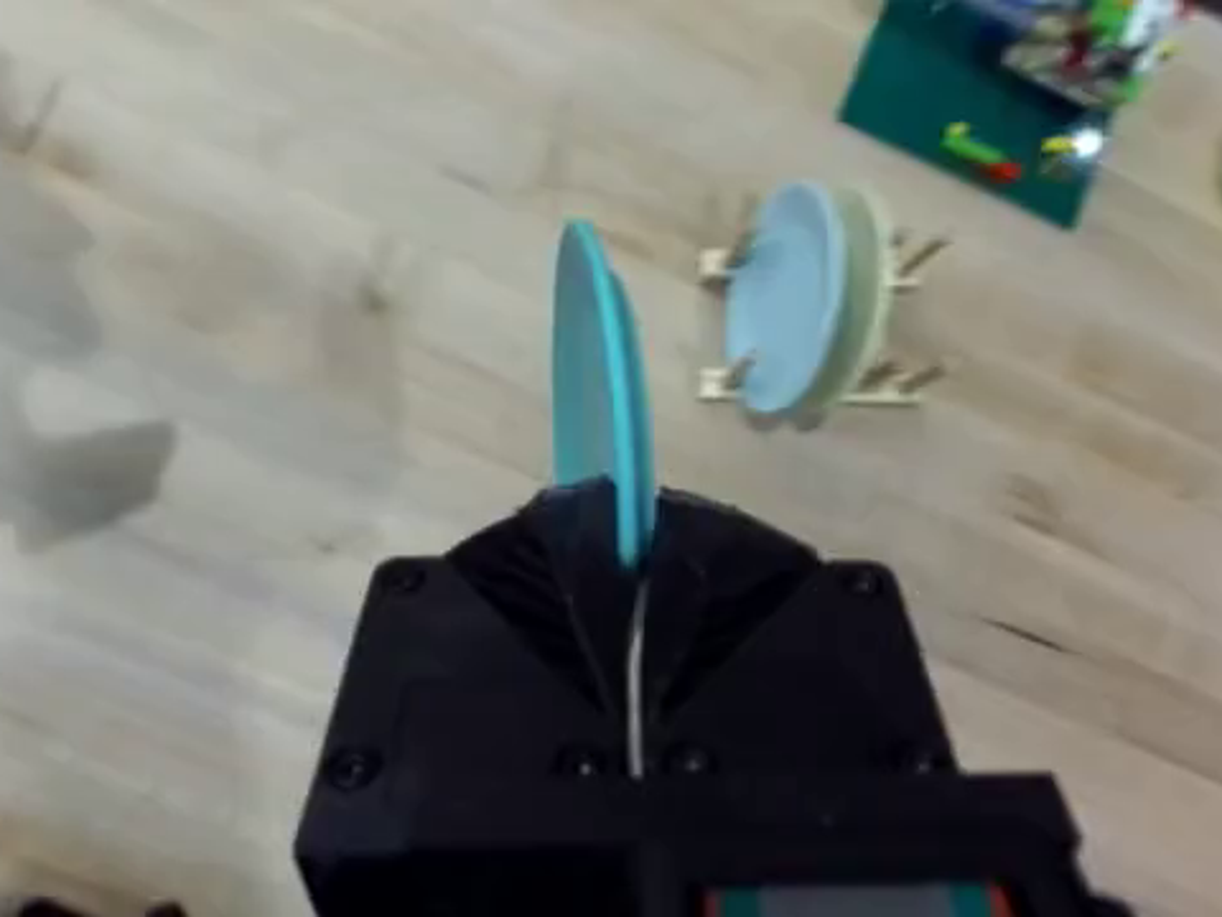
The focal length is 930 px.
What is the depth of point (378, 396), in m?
0.49
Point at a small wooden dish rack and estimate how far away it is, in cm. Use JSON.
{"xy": [897, 383], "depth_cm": 51.9}
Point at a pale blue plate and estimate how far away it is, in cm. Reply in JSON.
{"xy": [780, 301], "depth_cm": 46.4}
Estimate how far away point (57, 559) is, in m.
0.46
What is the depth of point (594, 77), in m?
0.54
